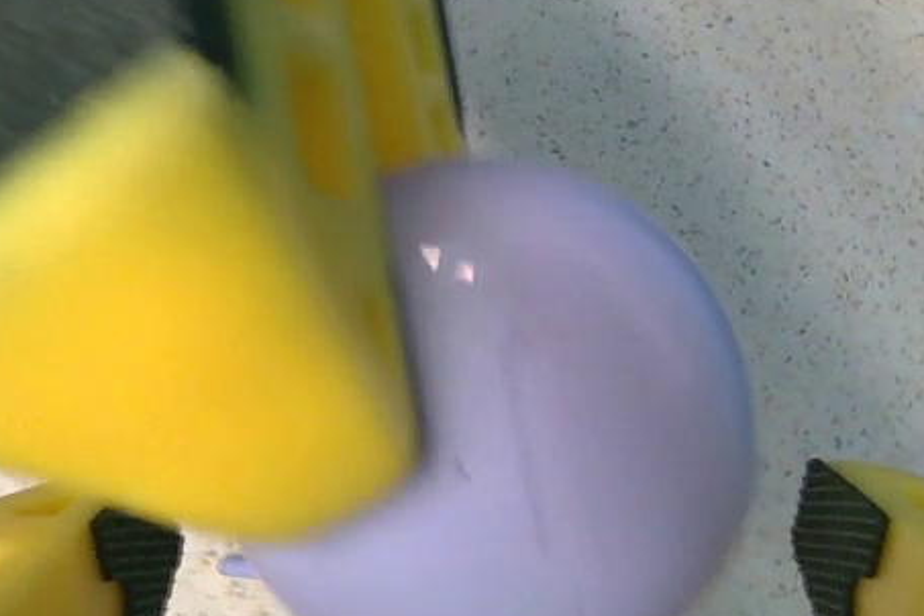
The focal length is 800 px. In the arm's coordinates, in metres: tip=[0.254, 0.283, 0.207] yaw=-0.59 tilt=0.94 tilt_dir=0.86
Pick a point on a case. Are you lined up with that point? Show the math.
Case: pixel (533, 425)
Where the gripper would land, going straight down: (486, 504)
Offset right in the picture ≈ -0.002 m
Offset up in the picture ≈ 0.001 m
Picture right, in the arm's axes = (cos(yaw), sin(yaw)) = (cos(-0.59), sin(-0.59)) = (0.831, -0.556)
Picture up, in the arm's axes = (-sin(yaw), cos(yaw)) = (0.556, 0.831)
Move = offset right · picture right + offset up · picture up = -0.002 · (0.831, -0.556) + 0.001 · (0.556, 0.831) = (-0.001, 0.002) m
Goal = tip + move = (0.254, 0.283) + (-0.001, 0.002) = (0.253, 0.285) m
Length of the move = √((-0.001)² + 0.002²) = 0.002 m
Lined up (within 0.02 m)? 0.002 < 0.02, so yes
